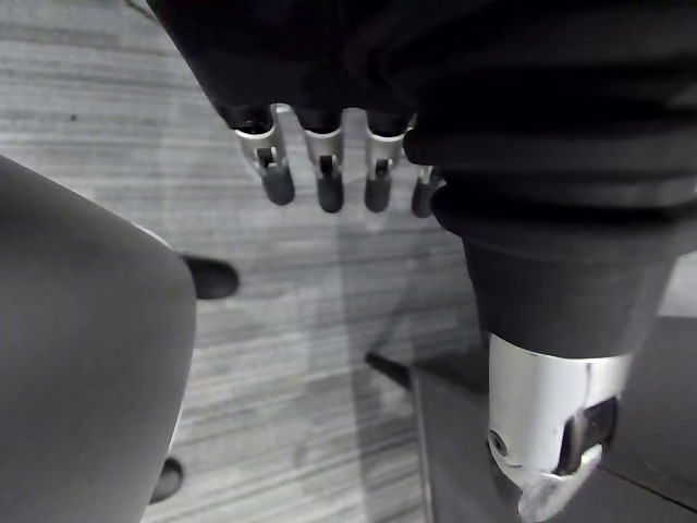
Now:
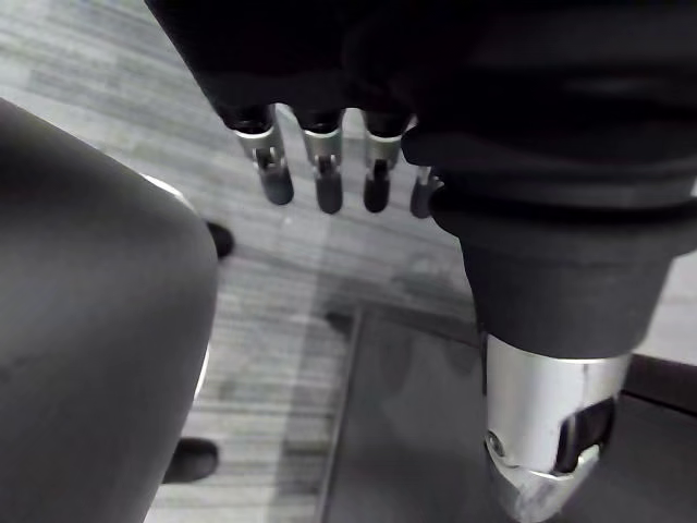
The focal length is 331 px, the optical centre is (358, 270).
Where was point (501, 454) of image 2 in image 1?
on the gripper
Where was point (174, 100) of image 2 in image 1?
[160, 214]
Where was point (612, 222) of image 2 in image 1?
on the gripper
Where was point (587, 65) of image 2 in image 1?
on the gripper
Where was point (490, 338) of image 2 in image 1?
on the gripper
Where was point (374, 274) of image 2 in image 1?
[394, 303]
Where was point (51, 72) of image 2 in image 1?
hidden
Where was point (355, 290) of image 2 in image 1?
[382, 325]
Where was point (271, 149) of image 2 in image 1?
on the gripper
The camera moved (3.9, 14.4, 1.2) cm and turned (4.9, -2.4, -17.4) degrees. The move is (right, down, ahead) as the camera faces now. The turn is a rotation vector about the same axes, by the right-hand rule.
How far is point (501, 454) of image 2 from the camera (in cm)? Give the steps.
In image 1: it moves with the camera, so can't triangulate
Depth ≈ 9.9 cm
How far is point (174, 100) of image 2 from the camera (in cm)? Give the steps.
In image 1: (160, 214)
Lens distortion: small
Corrected for the turn = (160, 214) rotated by (-4.9, 2.4, 17.4) degrees = (202, 191)
Shift in y = 191 - 100 = 91 px
Pixels from centre = 191 - 270 = -79 px
Depth = (focal length * move down - pixels from centre * move ahead) / shift = (331 * 14.4 - (-79) * 1.2) / 91 = (4766.4 - (-94.8)) / 91 = 4861.2 / 91 = 53.4 cm
